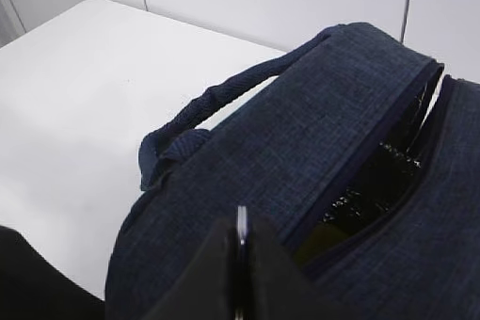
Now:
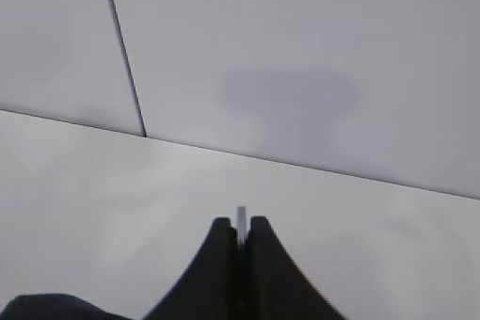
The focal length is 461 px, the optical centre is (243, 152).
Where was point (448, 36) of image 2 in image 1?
out of view
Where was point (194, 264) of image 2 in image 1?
on the gripper
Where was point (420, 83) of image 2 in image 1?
out of view
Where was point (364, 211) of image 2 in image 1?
out of view
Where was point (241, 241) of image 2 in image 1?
on the gripper
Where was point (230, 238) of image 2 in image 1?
on the gripper
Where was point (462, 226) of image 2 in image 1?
out of view
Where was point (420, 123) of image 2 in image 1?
out of view
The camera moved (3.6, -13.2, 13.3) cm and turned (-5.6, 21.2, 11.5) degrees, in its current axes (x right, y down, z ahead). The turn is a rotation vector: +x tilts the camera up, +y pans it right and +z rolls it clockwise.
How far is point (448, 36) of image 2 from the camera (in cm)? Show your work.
Same point in image 1: out of view, so can't triangulate
Depth ~ 27.4 cm
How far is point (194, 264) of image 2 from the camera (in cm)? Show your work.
Same point in image 1: it moves with the camera, so can't triangulate
Depth ~ 9.3 cm
